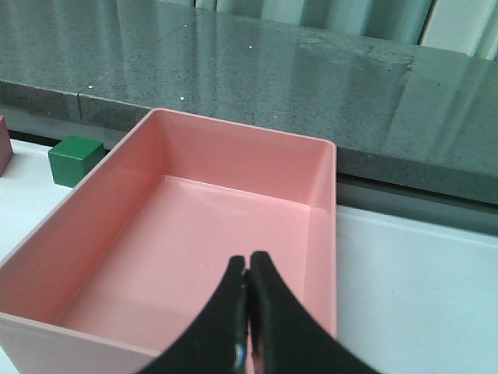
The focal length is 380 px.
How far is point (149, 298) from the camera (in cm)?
37.8
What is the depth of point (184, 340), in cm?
7.1
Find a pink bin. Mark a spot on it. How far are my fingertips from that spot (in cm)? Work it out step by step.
Where the fingertips would meet: pixel (256, 283), depth ≈ 11.7 cm
Pink bin: pixel (111, 276), depth ≈ 39.3 cm
Ahead = object depth - fingertip depth = 39.3 - 11.7 = 27.6 cm
Right of the fingertips ≈ -14.0 cm
Down from the fingertips ≈ 6.9 cm
Distance = √(ahead² + right² + down²) = √(27.6² + (-14.0)² + 6.9²) = 31.7 cm
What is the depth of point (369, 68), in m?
0.793
